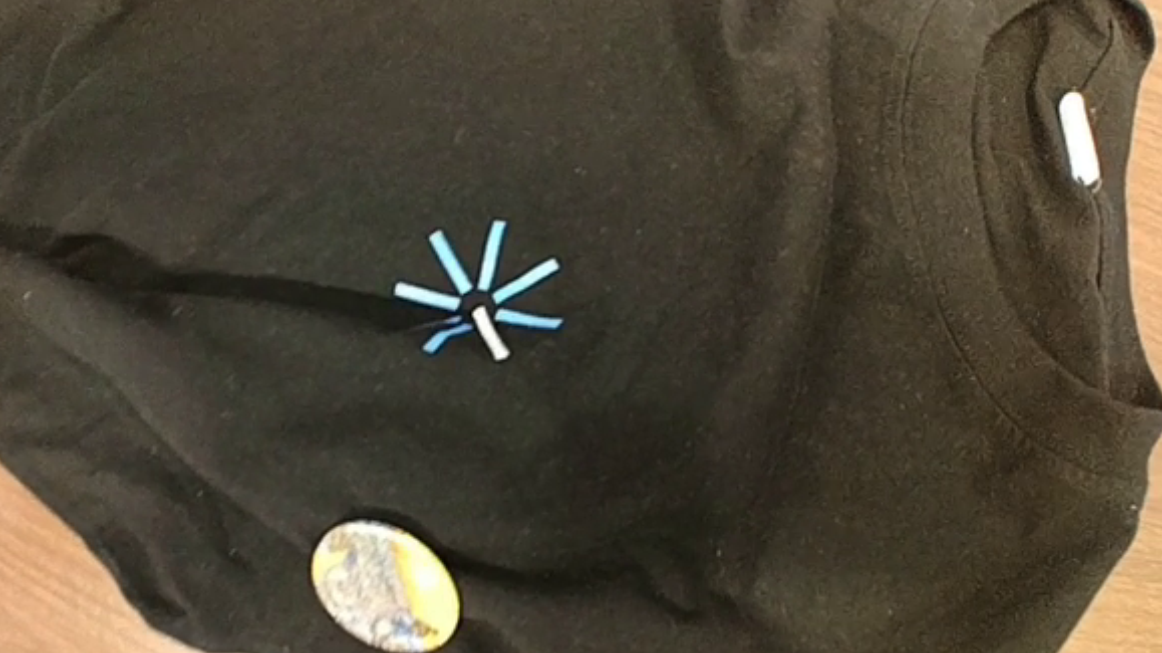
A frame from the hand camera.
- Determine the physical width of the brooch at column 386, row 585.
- The real-world width of the brooch at column 386, row 585 is close to 4.3 cm.
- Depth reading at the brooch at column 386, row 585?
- In camera coordinates, the brooch at column 386, row 585 has a depth of 17.6 cm.
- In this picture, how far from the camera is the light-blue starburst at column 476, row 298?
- The camera sees the light-blue starburst at column 476, row 298 at a depth of 19.6 cm.
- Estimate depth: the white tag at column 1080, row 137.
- The z-distance from the camera to the white tag at column 1080, row 137 is 15.3 cm.
